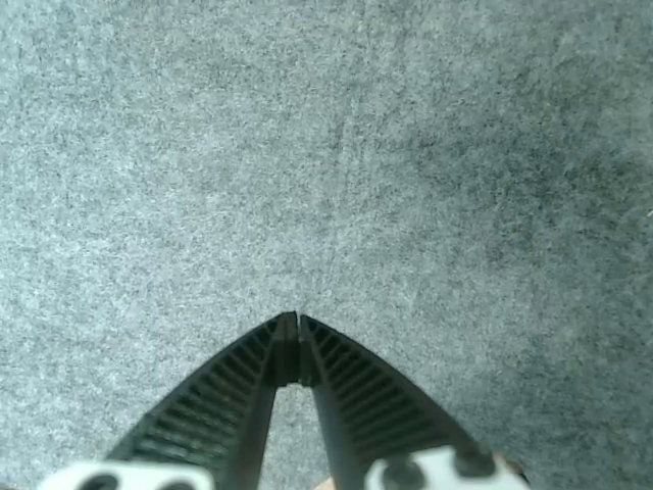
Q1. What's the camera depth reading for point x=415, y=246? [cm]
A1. 23.1cm

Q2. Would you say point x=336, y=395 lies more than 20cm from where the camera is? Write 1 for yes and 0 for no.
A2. 0

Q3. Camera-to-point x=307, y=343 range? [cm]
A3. 11.9cm

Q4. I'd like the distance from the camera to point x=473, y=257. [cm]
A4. 22.9cm

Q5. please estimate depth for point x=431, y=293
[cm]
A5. 23.2cm

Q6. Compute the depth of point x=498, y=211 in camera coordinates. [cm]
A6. 22.5cm

